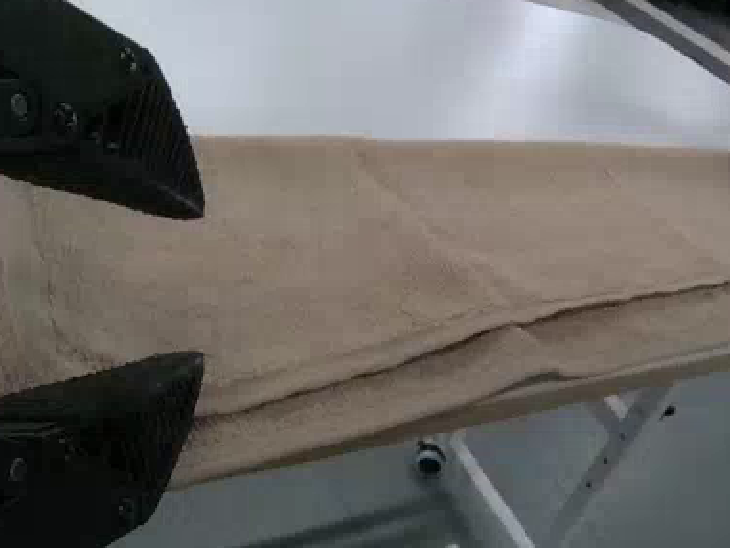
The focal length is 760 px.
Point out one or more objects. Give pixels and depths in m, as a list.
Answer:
- towel [483,242]: 0.361 m

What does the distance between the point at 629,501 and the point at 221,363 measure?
137.7cm

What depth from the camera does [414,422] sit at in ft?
0.864

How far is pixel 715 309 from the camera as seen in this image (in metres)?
0.395

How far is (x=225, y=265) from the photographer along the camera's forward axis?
289mm

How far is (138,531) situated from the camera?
3.650 feet

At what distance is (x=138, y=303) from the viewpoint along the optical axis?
0.260m

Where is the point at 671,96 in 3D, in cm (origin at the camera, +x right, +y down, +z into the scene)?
(33.1, -19.2, 78.0)

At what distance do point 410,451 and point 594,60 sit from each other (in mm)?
814

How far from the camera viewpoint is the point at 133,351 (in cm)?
24.3

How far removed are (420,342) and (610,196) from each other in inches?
9.13

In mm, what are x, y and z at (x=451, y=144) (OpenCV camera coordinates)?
(50, -74, 429)

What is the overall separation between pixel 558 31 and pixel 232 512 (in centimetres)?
83.6

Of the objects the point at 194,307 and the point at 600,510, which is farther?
the point at 600,510

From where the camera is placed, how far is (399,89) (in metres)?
0.531

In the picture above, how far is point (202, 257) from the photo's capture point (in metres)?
0.288

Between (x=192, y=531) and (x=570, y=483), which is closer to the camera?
(x=192, y=531)

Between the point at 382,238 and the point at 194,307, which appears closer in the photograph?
the point at 194,307
